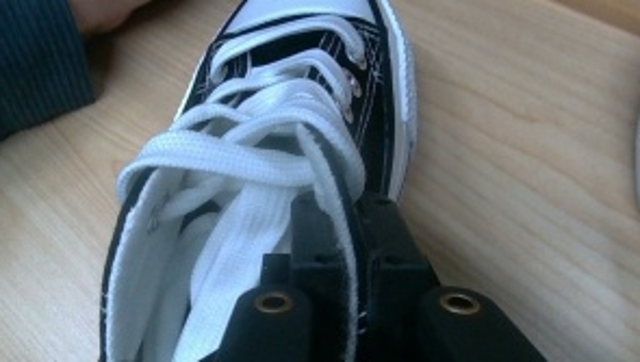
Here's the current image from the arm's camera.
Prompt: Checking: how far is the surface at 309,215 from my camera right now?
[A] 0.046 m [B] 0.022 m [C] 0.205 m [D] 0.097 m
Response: [D] 0.097 m

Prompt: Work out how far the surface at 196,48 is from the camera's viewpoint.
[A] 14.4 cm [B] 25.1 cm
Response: [B] 25.1 cm

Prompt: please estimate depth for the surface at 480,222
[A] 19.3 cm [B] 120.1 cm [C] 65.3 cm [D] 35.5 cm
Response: [A] 19.3 cm

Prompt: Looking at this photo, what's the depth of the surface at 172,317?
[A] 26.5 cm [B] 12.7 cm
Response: [B] 12.7 cm

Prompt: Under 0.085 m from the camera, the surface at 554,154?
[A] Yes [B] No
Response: [B] No

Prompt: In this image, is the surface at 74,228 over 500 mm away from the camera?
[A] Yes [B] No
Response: [B] No

